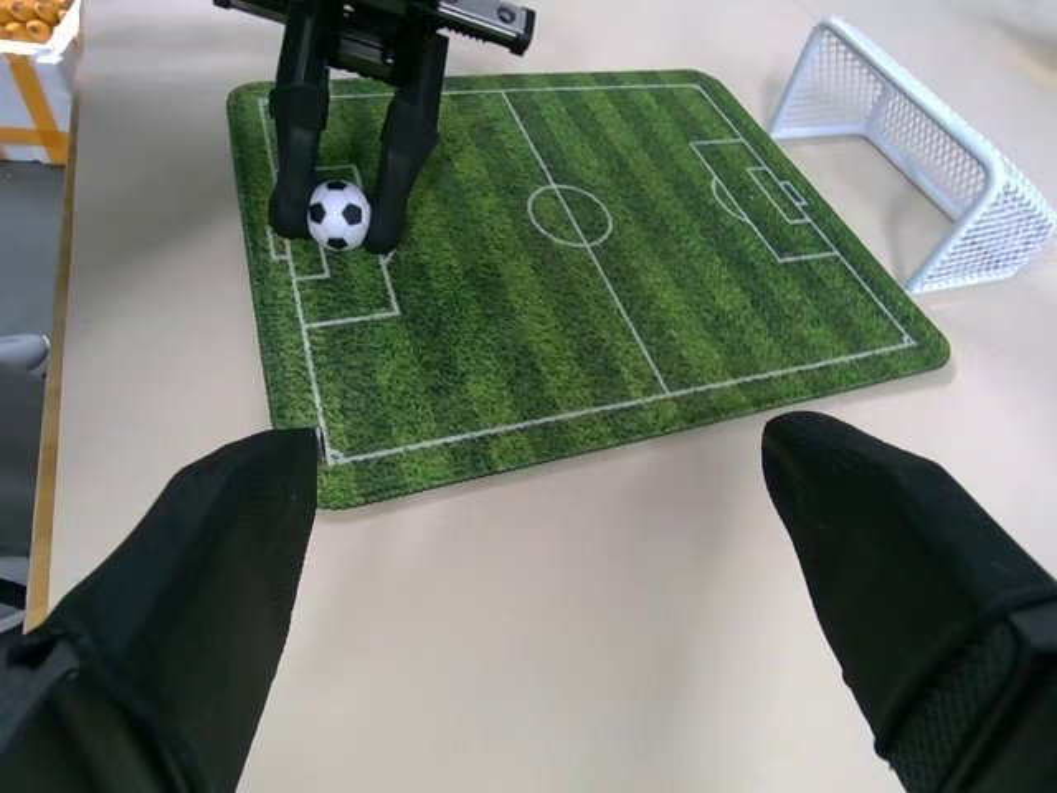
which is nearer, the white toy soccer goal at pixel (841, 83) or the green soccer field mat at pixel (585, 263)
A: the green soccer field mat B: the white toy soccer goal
A

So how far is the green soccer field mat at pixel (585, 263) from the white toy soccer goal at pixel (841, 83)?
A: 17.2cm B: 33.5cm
A

